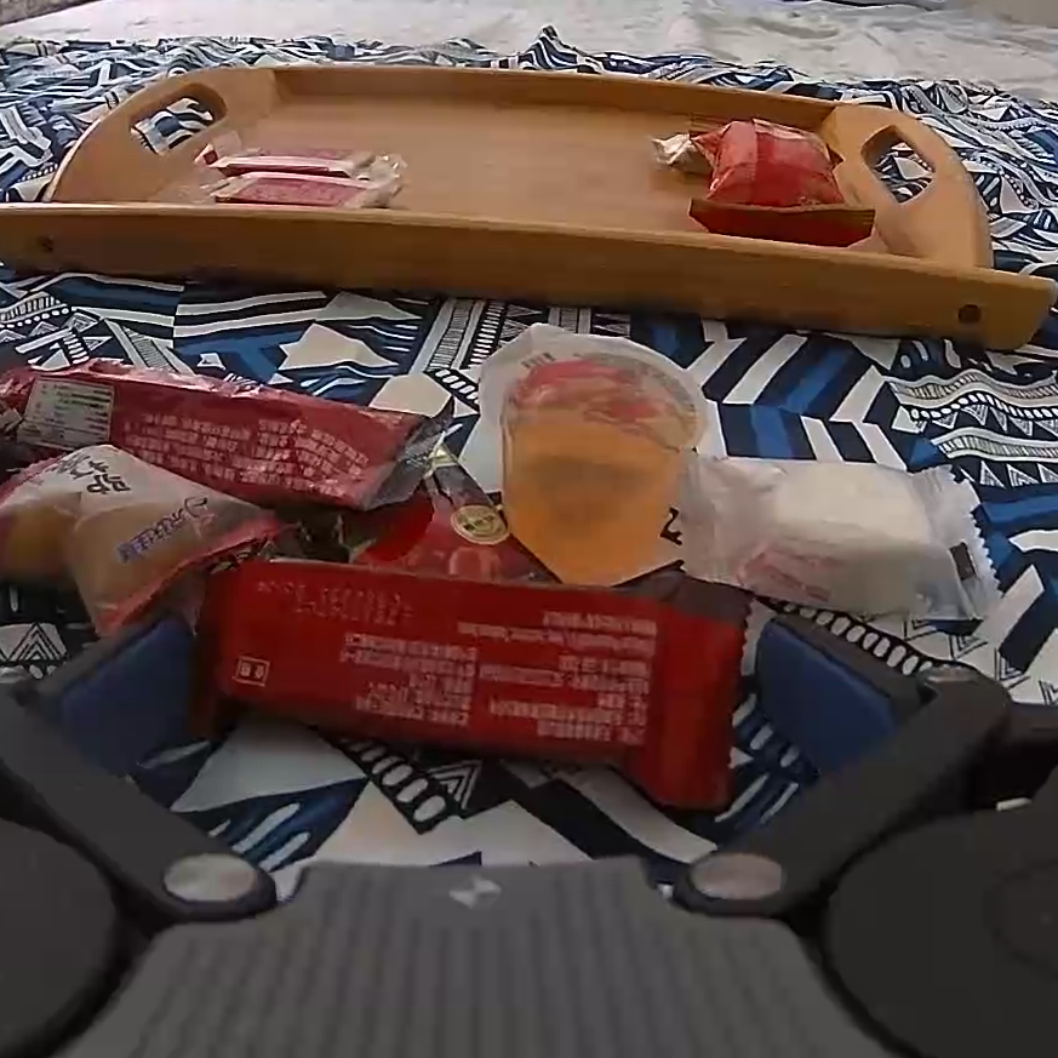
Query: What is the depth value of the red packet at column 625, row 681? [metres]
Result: Its depth is about 0.129 m.
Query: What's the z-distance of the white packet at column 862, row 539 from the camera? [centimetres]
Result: It's roughly 15.7 cm from the lens.
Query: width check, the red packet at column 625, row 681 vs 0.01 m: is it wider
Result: yes
